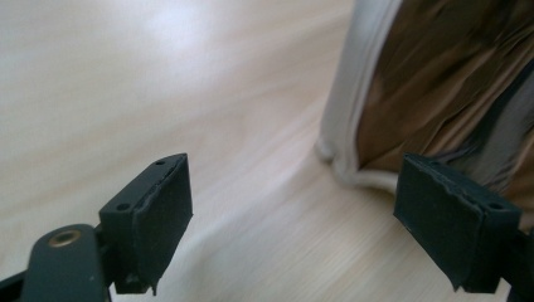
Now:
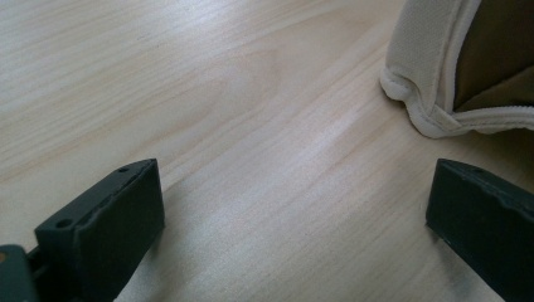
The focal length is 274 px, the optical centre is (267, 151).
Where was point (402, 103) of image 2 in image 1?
[329, 161]
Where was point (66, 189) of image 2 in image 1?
[76, 216]
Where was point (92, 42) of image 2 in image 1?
[99, 98]
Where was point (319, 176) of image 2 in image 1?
[268, 212]
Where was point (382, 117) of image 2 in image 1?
[316, 170]
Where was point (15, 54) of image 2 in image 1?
[35, 105]
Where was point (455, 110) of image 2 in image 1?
[359, 170]
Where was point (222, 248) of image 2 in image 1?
[195, 263]
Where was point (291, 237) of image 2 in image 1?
[245, 255]
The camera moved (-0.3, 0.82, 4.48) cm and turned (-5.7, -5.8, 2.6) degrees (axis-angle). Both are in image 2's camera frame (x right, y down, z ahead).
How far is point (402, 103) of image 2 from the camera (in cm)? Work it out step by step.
Match in image 1: (329, 161)
Lens distortion: small
With the camera's turn undone = (329, 161) rotated by (5.7, 5.8, -2.6) degrees = (359, 130)
Disparity in x = 359 - 402 = -43 px
Pixels from centre = 359 - 267 = 92 px
Depth = (focal length * move right - pixels from centre * move ahead) / disparity = (274 * (-0.3) - 92 * 4.48) / (-43) = (-82.2 - 412.16) / (-43) = -494.36 / (-43) = 11.5 cm
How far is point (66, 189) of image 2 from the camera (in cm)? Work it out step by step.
Match in image 1: (76, 216)
Lens distortion: small
With the camera's turn undone = (76, 216) rotated by (5.7, 5.8, -2.6) degrees = (120, 192)
Disparity in x = 120 - 66 = 54 px
Pixels from centre = 120 - 267 = -147 px
Depth = (focal length * move right - pixels from centre * move ahead) / disparity = (274 * (-0.3) - (-147) * 4.48) / 54 = (-82.2 - (-658.56)) / 54 = 576.36 / 54 = 10.7 cm
